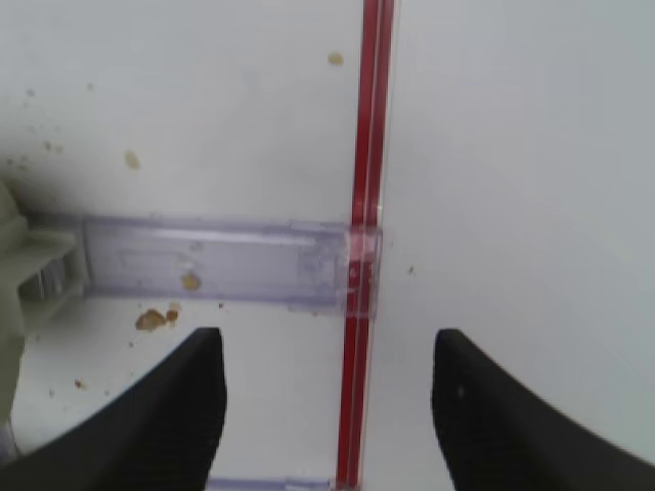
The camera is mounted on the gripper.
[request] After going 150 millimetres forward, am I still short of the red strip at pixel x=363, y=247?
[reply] No.
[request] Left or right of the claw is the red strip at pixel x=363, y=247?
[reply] Right.
